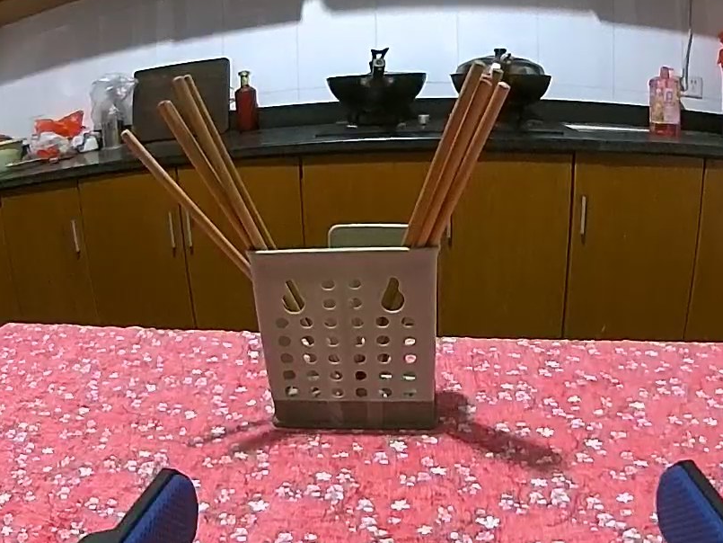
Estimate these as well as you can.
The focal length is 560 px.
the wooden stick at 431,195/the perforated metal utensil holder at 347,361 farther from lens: perforated metal utensil holder
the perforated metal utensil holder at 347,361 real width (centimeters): 13
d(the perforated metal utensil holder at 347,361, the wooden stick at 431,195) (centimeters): 14
